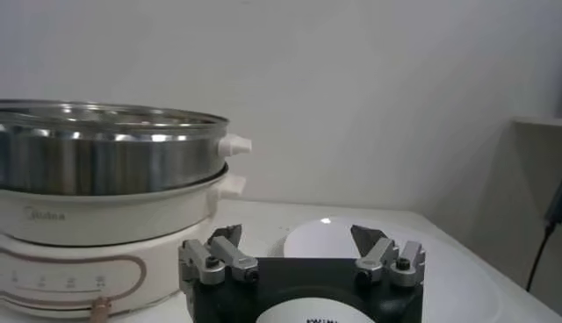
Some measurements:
In this image, the depth of the spot at pixel (93, 214) is roughly 11.4 inches.
The plate at (325, 237) sits deeper in the scene than the steamer at (105, 157), by 10.2 inches.
Seen from the camera, the spot at pixel (204, 74) lies at a depth of 26.1 inches.
The distance of the plate at (325, 237) from the steamer at (105, 157) is about 15.3 inches.
Of the spot at pixel (278, 36) and the spot at pixel (237, 301), nearest the camera position is the spot at pixel (237, 301).
For the spot at pixel (493, 25) versus the spot at pixel (531, 247), closer to the camera is the spot at pixel (493, 25).
